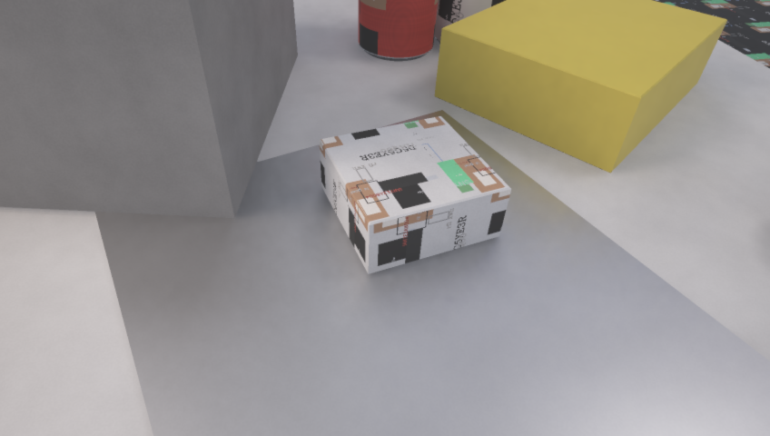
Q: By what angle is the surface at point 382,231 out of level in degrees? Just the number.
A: 90
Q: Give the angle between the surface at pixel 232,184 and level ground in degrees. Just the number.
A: 90
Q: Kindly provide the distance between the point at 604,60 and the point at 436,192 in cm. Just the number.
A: 16.1
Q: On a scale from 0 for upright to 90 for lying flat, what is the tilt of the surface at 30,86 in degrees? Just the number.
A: 0
